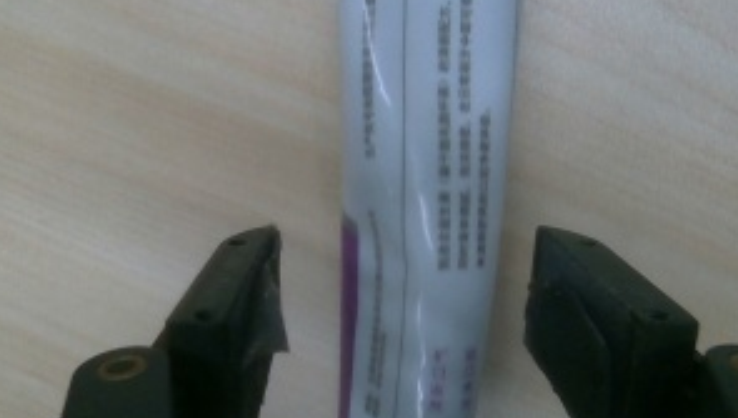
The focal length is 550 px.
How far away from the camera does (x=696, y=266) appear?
5.00 inches

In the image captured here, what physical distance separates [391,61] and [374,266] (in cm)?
4.1

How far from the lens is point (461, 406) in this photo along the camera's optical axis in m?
0.11

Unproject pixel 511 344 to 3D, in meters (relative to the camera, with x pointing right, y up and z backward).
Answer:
(0.036, -0.034, -0.136)

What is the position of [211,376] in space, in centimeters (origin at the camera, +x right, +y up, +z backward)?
(-2.0, -2.2, -6.9)

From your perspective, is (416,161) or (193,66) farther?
(193,66)

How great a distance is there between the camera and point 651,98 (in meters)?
0.12

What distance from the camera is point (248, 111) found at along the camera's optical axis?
0.14 metres

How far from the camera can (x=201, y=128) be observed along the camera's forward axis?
0.455 ft

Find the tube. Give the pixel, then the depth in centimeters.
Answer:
[429,118], 10.6 centimeters

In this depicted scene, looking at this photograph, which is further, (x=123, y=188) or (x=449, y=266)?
(x=123, y=188)

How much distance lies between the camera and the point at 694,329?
0.07 metres

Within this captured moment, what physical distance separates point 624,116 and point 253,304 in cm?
9.3

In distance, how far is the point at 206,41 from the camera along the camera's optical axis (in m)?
0.14

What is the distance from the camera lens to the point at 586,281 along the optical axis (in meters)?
0.08

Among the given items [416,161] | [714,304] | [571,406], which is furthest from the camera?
[714,304]

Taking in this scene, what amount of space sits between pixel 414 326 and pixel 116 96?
97 millimetres

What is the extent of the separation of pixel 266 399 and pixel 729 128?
0.13m
